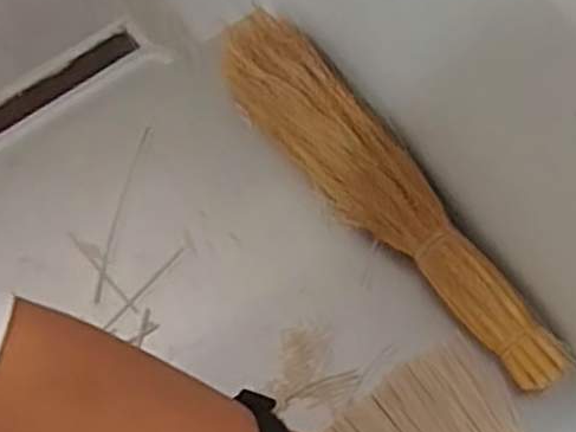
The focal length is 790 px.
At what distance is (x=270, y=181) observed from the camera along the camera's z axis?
0.729m

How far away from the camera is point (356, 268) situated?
0.678m

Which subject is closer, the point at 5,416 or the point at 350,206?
the point at 5,416

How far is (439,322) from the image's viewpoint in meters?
0.644

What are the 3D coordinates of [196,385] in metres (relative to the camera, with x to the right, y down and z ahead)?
(-0.047, 0.088, 0.414)

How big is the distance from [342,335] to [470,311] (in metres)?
0.111

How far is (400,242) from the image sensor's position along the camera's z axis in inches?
25.84

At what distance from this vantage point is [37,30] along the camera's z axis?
4.880 ft

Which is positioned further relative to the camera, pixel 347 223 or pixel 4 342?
pixel 347 223

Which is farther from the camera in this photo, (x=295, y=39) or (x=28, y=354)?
(x=295, y=39)

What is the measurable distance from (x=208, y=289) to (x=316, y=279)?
95 mm

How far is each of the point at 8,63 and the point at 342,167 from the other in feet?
3.391

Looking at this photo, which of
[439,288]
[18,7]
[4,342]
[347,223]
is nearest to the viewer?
[4,342]

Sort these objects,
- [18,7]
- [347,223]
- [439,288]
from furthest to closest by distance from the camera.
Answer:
[18,7] > [347,223] > [439,288]

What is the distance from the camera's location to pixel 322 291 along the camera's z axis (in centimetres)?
67.4

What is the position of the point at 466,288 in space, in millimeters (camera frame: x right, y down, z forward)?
(142, 57, 613)

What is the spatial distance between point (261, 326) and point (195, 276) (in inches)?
3.10

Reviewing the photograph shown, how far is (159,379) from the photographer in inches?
15.40

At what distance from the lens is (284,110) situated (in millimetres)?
688

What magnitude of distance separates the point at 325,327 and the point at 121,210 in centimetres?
22.1

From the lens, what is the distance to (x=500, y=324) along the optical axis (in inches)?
23.70

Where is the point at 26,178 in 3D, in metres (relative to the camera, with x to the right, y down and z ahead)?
(-0.235, -0.033, 0.754)

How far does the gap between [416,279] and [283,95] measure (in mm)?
195
